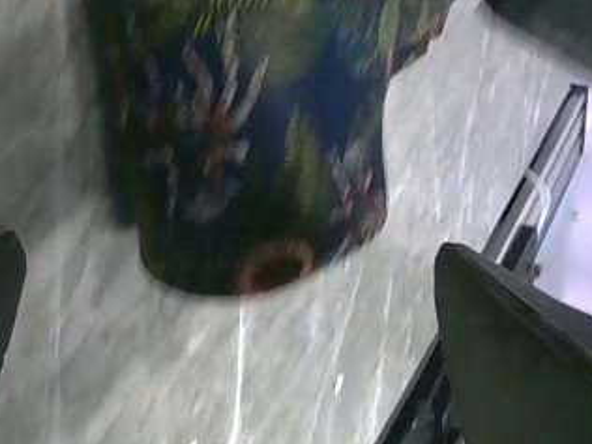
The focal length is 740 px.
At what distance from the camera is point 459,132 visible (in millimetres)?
399

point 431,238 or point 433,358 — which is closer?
point 431,238

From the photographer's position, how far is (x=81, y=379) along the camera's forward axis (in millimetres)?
181

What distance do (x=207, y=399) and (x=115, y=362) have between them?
52 millimetres

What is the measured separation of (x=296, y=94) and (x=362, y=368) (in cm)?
22.7

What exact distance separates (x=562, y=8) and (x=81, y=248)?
0.12 metres

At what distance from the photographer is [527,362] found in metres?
0.10

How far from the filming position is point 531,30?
0.499 feet

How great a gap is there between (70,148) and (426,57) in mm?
213

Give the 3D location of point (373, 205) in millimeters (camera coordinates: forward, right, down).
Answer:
(171, 18, -4)

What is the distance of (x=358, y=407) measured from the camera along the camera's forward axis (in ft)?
1.17

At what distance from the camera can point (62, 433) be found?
0.18 m

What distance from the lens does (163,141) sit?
0.14m

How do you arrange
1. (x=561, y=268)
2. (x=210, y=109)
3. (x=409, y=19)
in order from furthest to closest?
(x=561, y=268)
(x=409, y=19)
(x=210, y=109)

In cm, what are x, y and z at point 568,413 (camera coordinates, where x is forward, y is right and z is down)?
(8.8, 3.1, 2.2)

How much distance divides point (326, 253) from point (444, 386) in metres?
0.33

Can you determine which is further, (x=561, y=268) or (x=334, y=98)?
(x=561, y=268)

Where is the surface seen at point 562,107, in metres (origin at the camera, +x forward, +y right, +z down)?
(0.648, 0.233, -0.101)

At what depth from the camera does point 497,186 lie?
0.49m

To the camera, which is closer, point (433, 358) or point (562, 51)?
point (562, 51)

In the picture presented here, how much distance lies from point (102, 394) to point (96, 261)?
1.46 inches

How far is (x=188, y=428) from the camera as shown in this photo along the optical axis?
0.23m

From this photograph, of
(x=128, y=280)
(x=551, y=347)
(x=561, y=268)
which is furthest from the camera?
(x=561, y=268)
